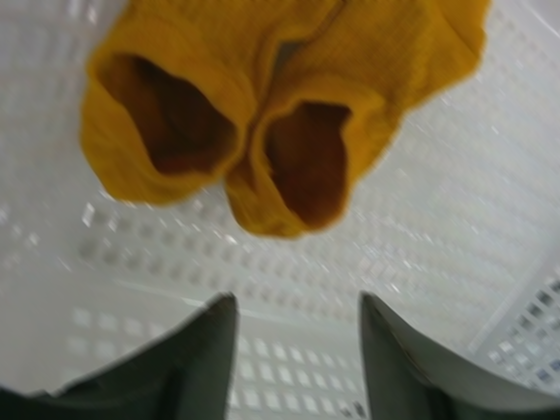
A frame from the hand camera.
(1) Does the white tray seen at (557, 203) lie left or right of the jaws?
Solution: Right.
